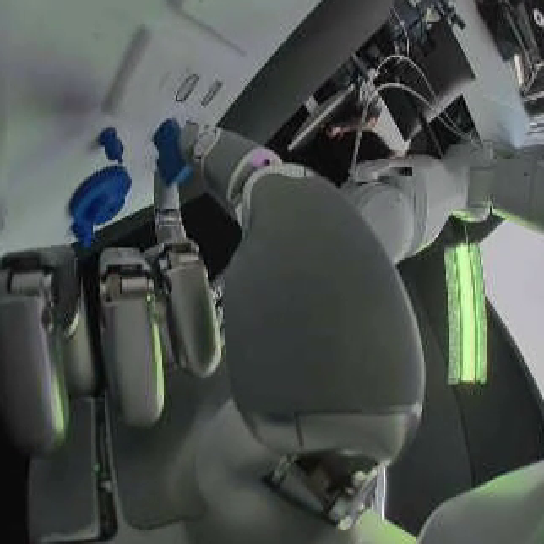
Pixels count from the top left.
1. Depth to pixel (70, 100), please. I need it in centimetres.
6.9 centimetres, roughly.
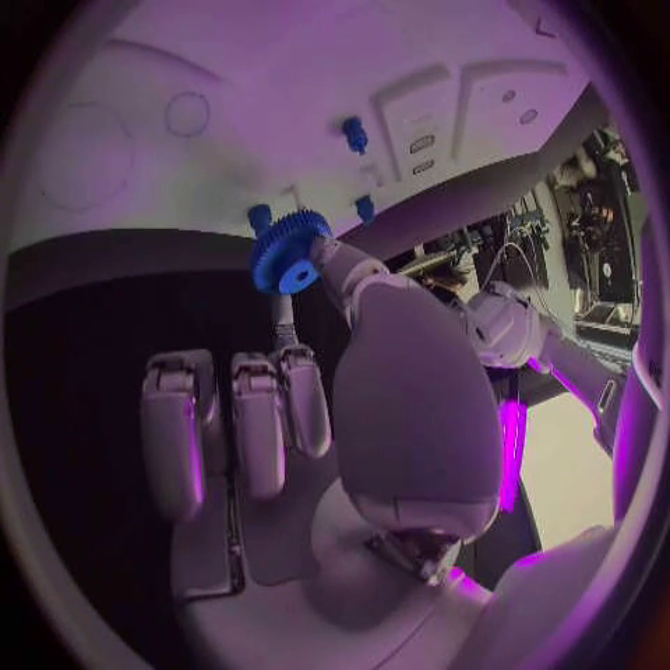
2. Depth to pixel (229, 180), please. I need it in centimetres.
10.4 centimetres, roughly.
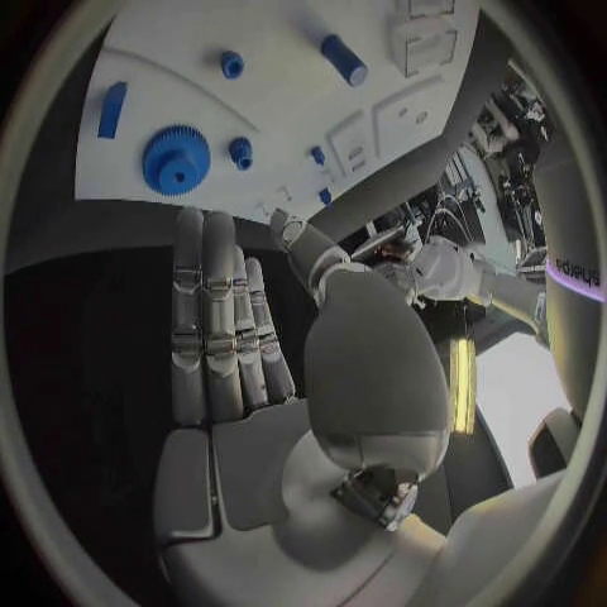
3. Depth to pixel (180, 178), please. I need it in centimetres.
11.0 centimetres, roughly.
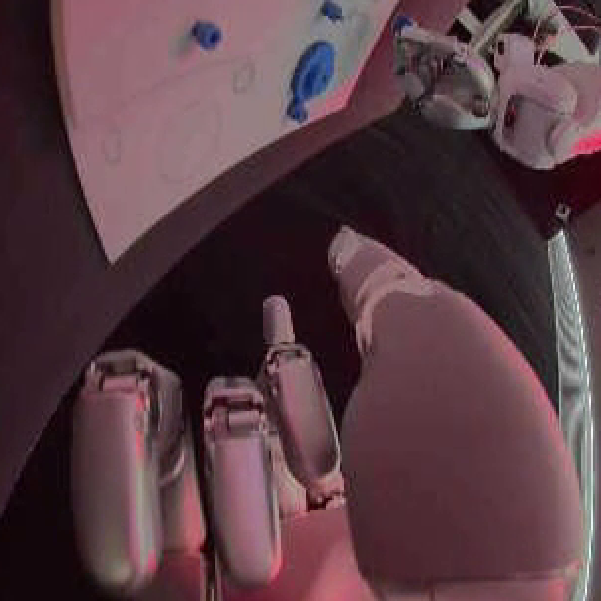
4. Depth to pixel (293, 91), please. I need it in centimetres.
26.6 centimetres, roughly.
